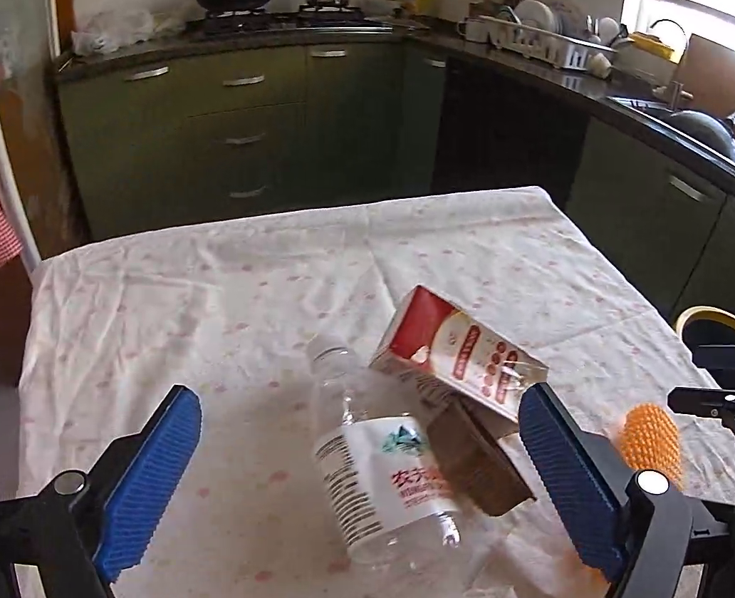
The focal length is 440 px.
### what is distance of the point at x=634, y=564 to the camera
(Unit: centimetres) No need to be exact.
Around 5 cm.

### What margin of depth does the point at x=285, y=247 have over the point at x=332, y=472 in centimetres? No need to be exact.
Around 21 cm.

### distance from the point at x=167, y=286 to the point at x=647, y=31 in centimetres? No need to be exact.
Around 166 cm.

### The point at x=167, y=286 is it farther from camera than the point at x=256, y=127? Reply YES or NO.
NO.

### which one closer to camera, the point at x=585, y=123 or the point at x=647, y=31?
The point at x=585, y=123.

